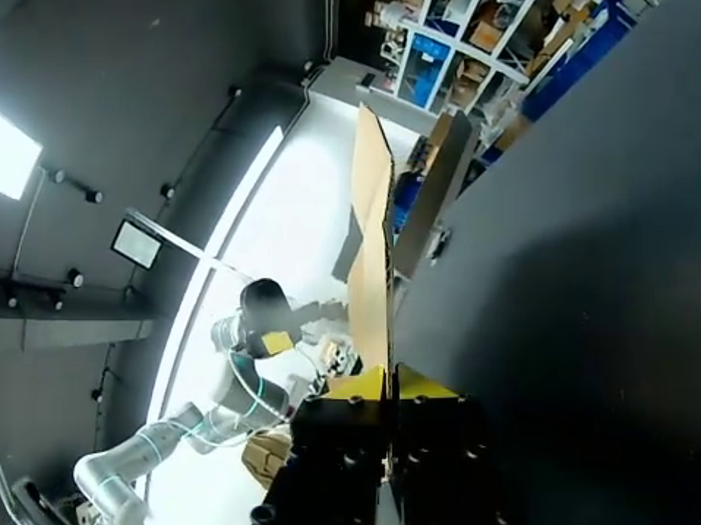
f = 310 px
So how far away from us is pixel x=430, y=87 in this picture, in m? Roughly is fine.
Estimated at 2.87 m.
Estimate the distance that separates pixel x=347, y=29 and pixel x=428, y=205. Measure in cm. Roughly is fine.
I get 300 cm.
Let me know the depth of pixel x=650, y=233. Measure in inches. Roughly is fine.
4 in from the camera.
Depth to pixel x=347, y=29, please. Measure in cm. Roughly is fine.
It's 321 cm away.
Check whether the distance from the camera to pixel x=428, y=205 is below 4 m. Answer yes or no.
Yes.
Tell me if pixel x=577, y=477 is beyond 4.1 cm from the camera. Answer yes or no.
Yes.
